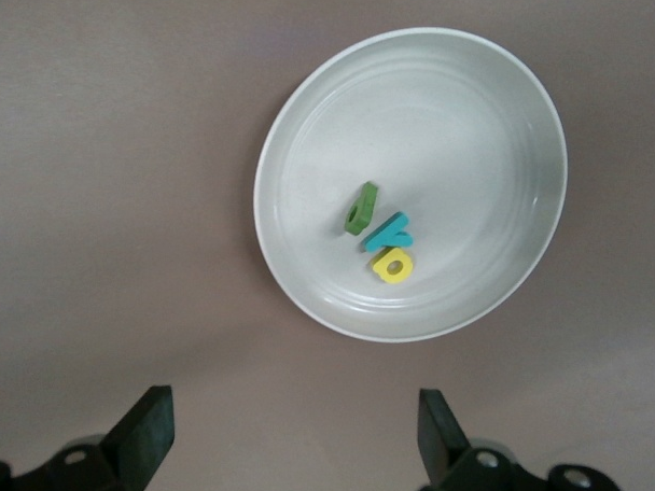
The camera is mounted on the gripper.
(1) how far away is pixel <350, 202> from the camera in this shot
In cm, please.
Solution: 27.5 centimetres
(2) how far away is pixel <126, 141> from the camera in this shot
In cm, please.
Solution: 24.8 centimetres
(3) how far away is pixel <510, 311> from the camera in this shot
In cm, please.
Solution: 32.6 centimetres
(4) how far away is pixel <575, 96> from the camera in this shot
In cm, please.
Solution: 27.1 centimetres
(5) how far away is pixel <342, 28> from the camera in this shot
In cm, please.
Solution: 24.0 centimetres
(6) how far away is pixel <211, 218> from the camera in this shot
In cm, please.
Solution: 27.1 centimetres
